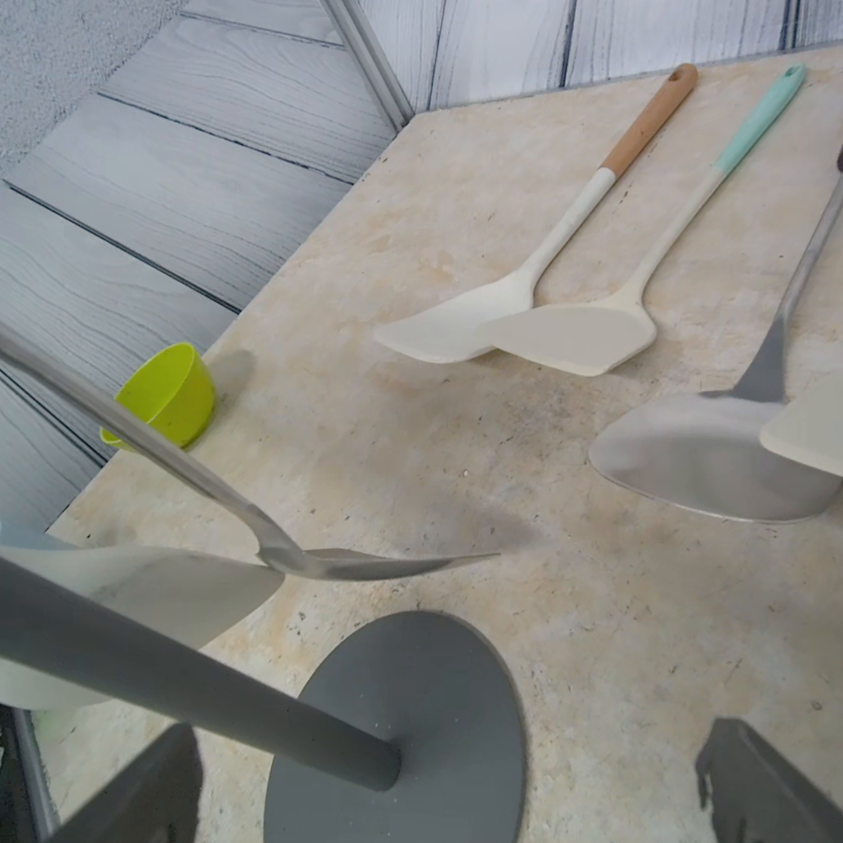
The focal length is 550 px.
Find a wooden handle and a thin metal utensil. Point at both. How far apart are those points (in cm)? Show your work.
Wooden handle: pixel (677, 87), depth ≈ 43.4 cm
Thin metal utensil: pixel (677, 451), depth ≈ 24.7 cm
Gap in the image plane ≈ 26.9 cm
Depth gap = 43.4 - 24.7 = 18.7 cm
Distance = √(gap in the image plane² + depth gap²) = √(26.9² + 18.7²) = 32.8 cm
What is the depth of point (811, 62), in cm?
39.4
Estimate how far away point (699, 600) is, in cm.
23.2
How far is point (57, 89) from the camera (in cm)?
54.3
